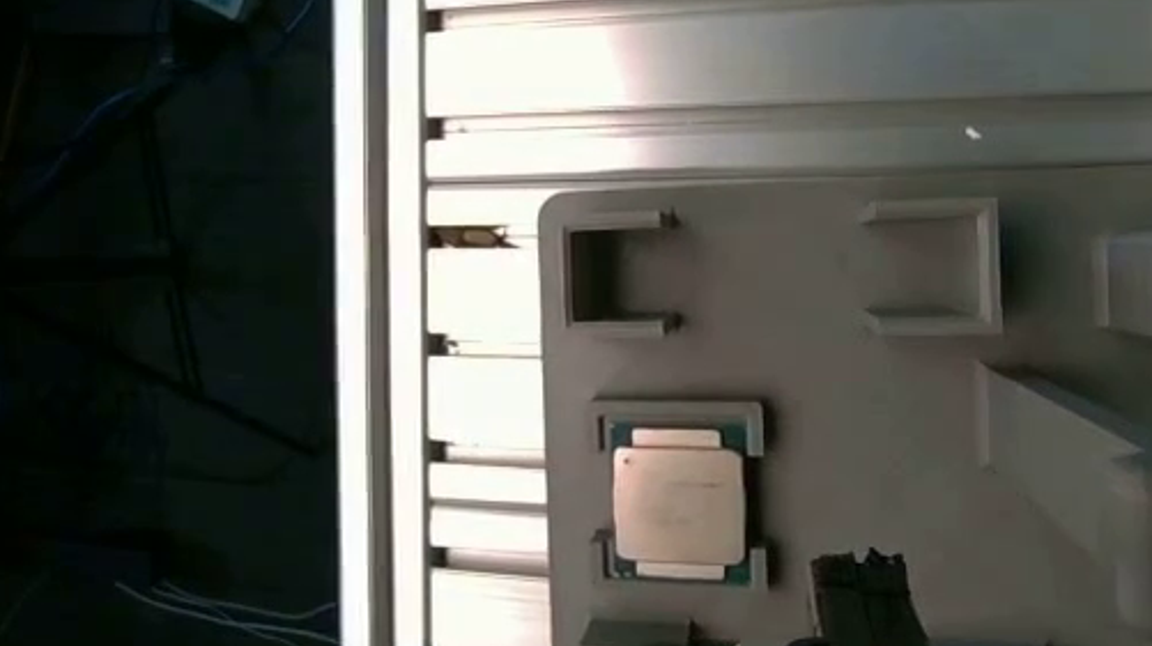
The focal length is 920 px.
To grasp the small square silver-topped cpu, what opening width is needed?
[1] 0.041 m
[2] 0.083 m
[1] 0.041 m

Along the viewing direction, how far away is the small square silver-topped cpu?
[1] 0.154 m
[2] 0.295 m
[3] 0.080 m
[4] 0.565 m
[2] 0.295 m

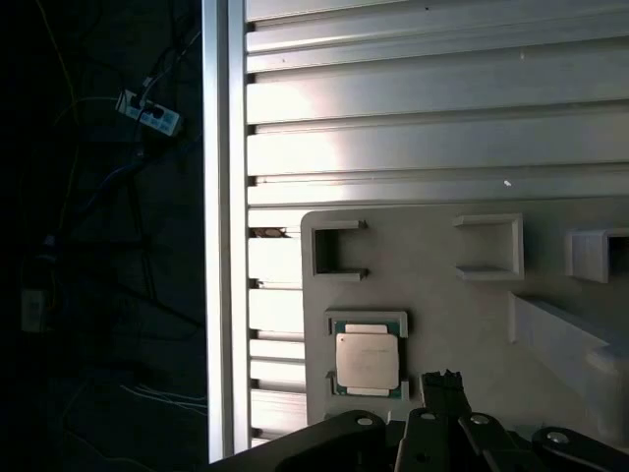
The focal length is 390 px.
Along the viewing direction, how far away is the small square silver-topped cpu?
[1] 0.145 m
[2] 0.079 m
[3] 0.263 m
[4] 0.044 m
[3] 0.263 m

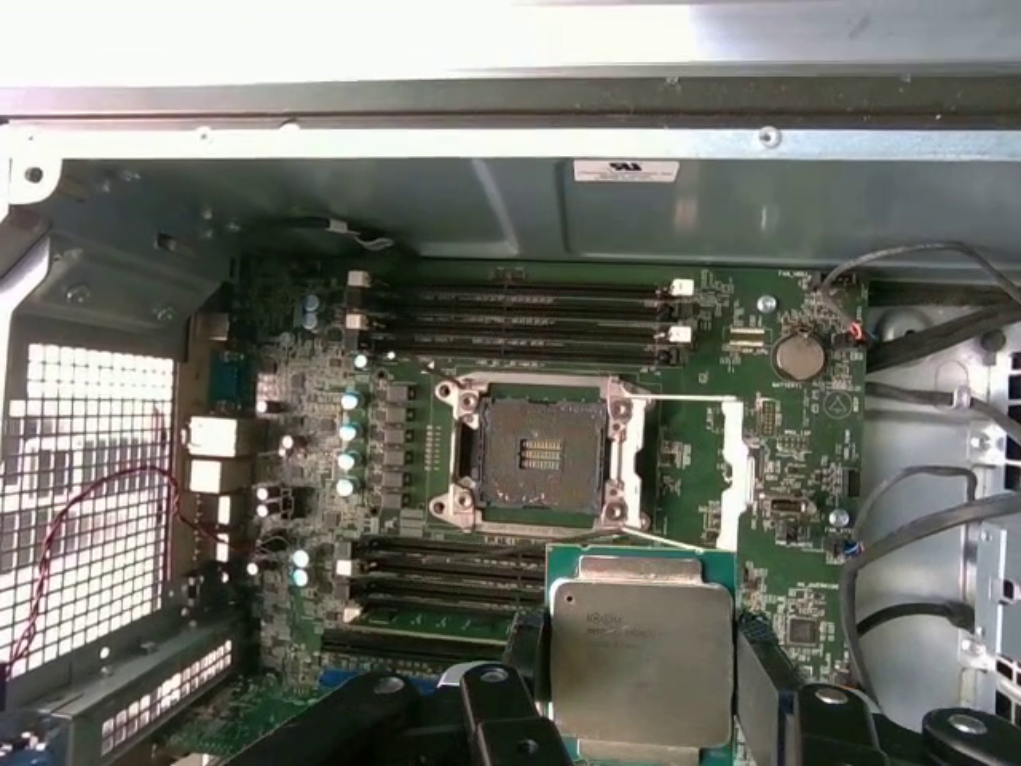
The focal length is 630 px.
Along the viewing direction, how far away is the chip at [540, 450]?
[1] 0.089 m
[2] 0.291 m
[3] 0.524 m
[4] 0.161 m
[2] 0.291 m

